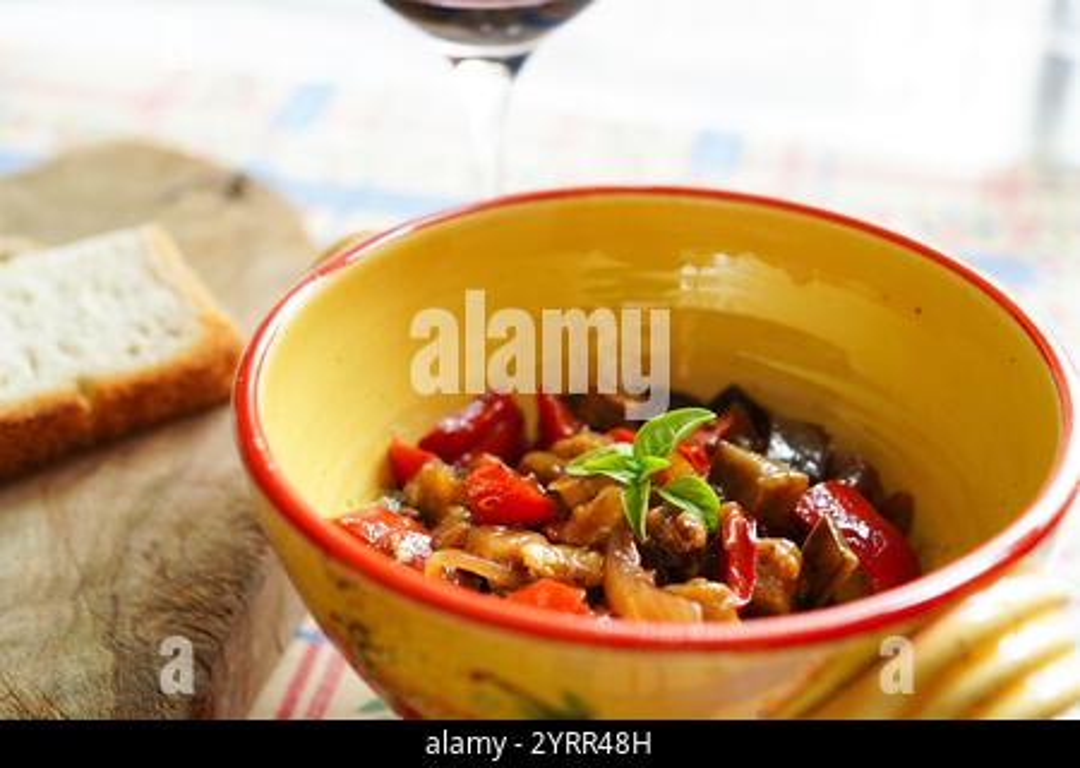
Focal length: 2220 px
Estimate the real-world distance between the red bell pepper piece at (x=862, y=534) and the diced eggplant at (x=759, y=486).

2.3 cm.

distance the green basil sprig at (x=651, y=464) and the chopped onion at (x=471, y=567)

4.0 cm.

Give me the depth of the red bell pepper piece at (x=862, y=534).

45.0 cm.

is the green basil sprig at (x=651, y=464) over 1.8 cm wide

Yes.

